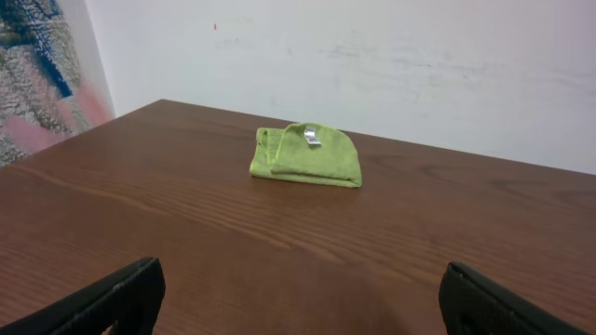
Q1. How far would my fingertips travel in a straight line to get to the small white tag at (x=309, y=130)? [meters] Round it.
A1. 0.42 meters

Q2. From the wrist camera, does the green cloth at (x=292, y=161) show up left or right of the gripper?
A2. left

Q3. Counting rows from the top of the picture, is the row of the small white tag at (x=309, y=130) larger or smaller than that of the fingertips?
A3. smaller

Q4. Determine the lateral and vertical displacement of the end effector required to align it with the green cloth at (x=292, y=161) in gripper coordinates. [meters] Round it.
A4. left: 0.01 meters, down: 0.12 meters

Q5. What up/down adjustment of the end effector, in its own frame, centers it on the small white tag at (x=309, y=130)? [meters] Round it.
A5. down: 0.09 meters

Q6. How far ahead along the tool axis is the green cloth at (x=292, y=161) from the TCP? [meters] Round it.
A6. 0.34 meters

